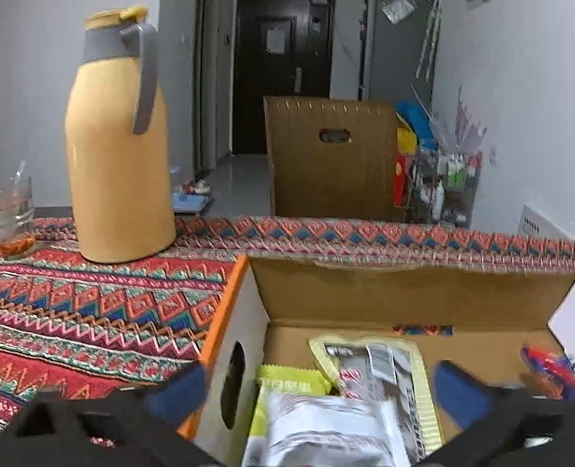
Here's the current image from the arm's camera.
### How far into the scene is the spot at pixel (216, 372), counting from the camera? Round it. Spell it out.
nineteen centimetres

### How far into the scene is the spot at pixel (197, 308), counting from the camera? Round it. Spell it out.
thirty-five centimetres

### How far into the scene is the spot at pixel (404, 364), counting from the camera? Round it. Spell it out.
twenty-seven centimetres

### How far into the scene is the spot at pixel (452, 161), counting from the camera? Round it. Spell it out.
one hundred seventy-two centimetres

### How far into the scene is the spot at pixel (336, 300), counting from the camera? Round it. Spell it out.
thirty-two centimetres

